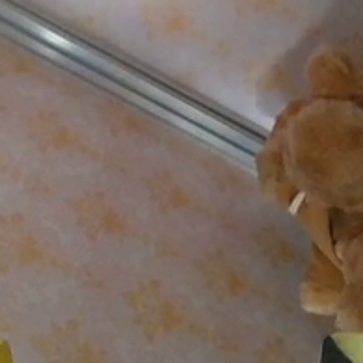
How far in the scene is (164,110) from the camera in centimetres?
76.5

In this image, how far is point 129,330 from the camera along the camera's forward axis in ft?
1.843

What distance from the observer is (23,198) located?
1.936ft

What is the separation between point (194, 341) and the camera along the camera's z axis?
59.2cm

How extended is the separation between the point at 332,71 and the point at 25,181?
10.33 inches

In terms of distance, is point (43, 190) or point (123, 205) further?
point (123, 205)

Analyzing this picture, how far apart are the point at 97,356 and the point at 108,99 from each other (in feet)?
0.977

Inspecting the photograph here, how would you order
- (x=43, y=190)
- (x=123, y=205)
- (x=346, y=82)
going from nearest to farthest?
1. (x=346, y=82)
2. (x=43, y=190)
3. (x=123, y=205)

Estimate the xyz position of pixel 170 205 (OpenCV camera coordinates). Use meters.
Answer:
(-0.011, 0.021, 0.686)

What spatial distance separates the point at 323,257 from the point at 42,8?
36.6cm

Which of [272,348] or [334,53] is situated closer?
[334,53]

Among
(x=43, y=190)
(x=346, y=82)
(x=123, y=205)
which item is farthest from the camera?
(x=123, y=205)

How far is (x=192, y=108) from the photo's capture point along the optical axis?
766 mm

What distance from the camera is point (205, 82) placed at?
77.8 centimetres

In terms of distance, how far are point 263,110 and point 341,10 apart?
0.140 m

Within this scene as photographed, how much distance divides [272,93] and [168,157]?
0.139 meters

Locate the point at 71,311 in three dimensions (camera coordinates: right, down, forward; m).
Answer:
(-0.080, 0.094, 0.542)

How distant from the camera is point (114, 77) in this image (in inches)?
29.28

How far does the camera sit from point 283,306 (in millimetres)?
681

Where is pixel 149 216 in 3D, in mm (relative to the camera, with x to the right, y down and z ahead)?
(-29, 30, 660)

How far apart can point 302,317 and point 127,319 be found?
19.1 cm

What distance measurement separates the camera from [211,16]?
0.727 metres
